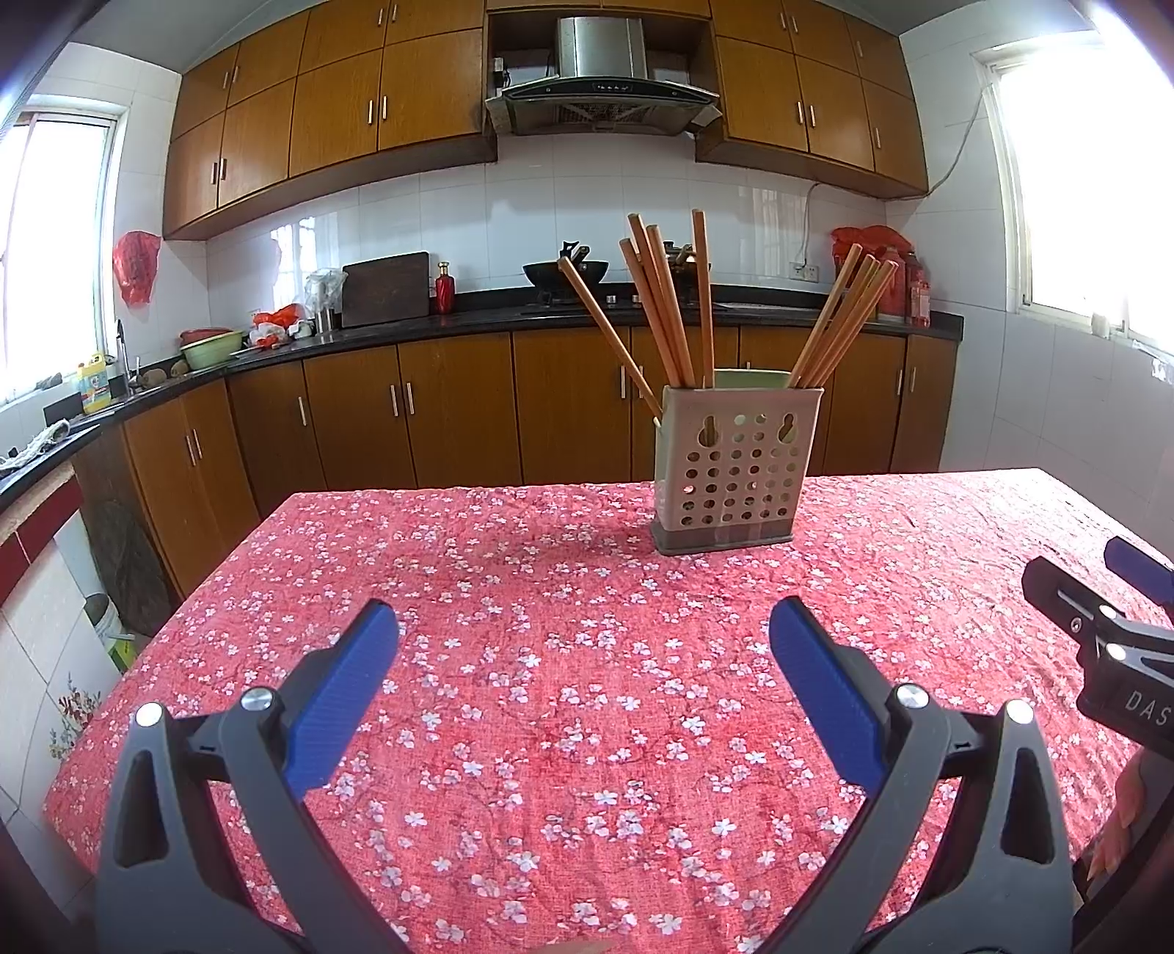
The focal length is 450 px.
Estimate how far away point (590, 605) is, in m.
0.315
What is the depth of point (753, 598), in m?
0.311
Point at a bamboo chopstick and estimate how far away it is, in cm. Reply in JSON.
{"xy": [853, 253], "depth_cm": 24.3}
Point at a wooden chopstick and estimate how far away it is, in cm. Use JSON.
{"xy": [572, 276], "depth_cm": 25.7}
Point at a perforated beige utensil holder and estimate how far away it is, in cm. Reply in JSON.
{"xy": [735, 442], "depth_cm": 33.3}
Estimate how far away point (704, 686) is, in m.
0.240
